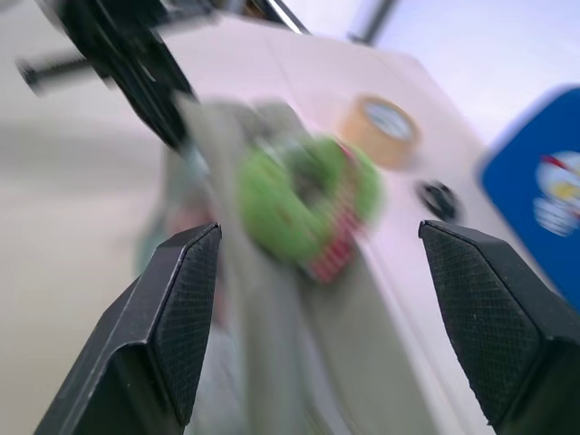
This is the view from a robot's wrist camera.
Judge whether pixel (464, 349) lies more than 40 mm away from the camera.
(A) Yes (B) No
A
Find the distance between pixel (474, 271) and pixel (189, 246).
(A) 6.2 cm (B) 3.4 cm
A
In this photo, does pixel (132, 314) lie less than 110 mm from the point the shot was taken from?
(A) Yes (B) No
A
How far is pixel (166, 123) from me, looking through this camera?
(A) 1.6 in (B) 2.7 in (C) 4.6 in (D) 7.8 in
D
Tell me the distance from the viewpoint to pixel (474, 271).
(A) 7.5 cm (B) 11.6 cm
A
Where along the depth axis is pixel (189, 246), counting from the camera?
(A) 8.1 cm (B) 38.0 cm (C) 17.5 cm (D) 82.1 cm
A
